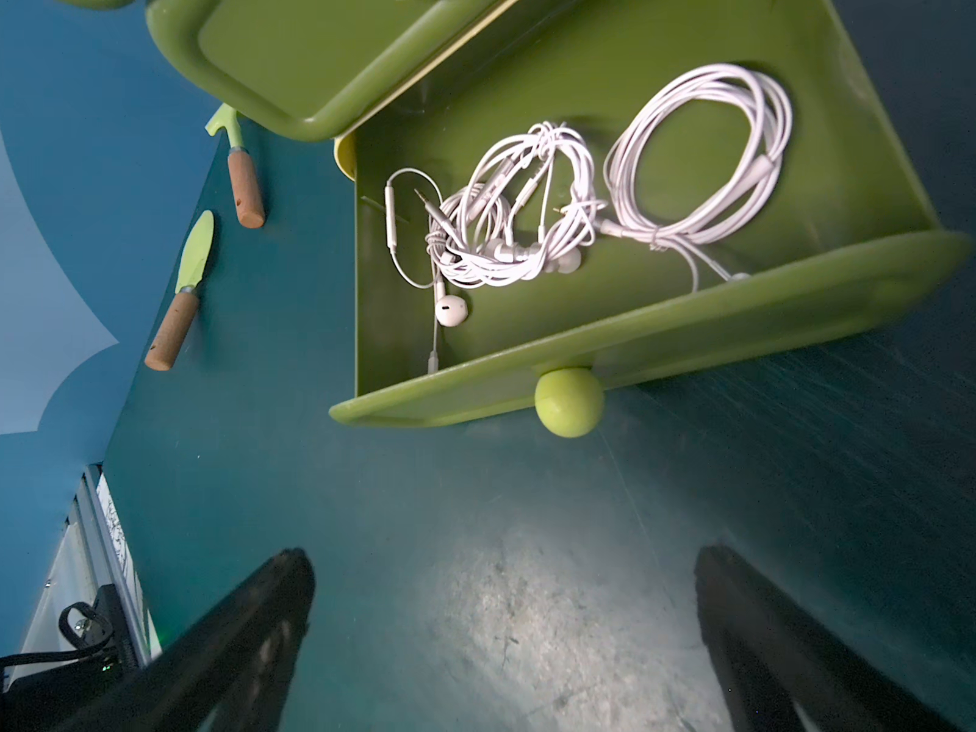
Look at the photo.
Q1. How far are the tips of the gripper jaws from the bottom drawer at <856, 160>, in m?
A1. roughly 0.155 metres

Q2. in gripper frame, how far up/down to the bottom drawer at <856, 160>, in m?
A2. 0.080 metres up

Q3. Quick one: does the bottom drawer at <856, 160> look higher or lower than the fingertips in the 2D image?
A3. higher

